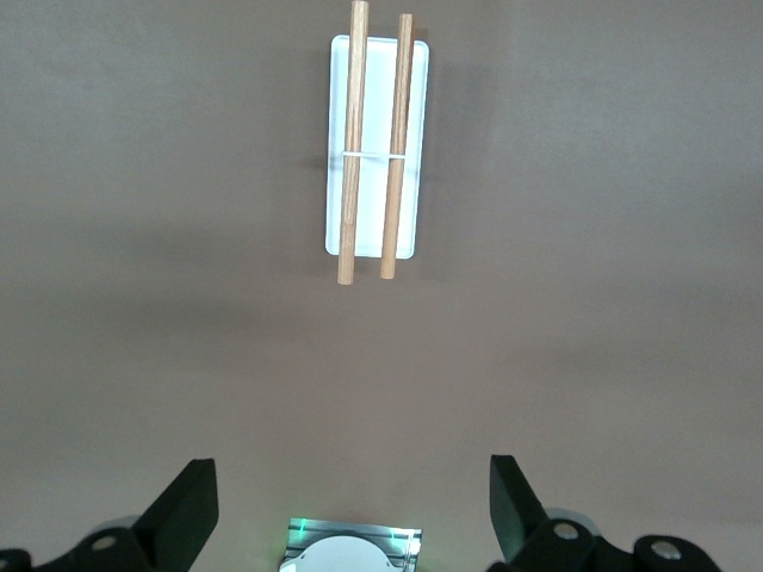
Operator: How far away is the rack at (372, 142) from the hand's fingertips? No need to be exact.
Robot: around 16 inches
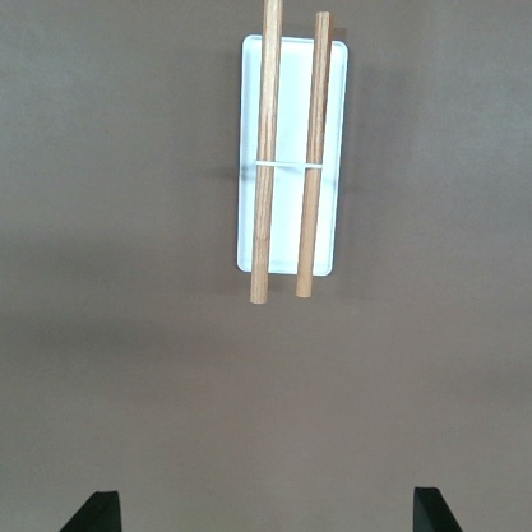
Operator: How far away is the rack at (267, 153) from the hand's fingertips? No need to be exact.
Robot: around 12 inches
